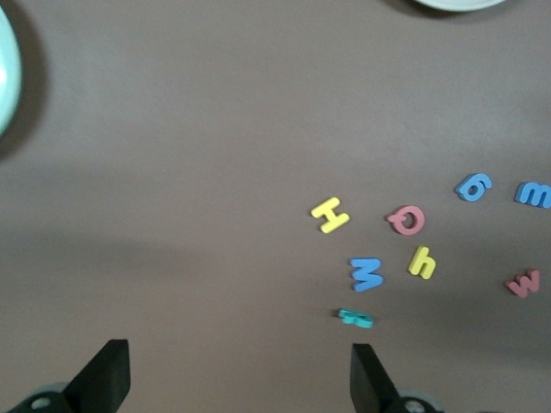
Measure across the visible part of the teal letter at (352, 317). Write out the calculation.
True size ≈ 3.8 cm
Edges: (338, 314), (372, 322)
Size in the image = √((372 − 338)² + (322 − 314)²) = 35 px
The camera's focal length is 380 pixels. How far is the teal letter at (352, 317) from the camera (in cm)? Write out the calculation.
Depth = focal length × true size / size in the image = 380 × 3.8 / 35 = 41.3 cm
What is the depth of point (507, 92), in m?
0.400
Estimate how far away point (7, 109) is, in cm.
36.2
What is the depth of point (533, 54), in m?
0.395
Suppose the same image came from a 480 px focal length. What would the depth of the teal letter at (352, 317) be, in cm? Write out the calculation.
Depth = focal length × true size / size in the image = 480 × 3.8 / 35 = 52.1 cm
